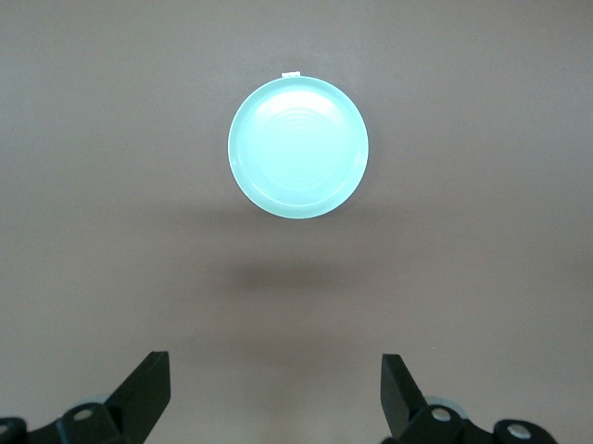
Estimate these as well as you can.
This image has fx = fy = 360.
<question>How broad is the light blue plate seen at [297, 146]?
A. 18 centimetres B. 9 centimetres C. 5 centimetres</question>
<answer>A</answer>
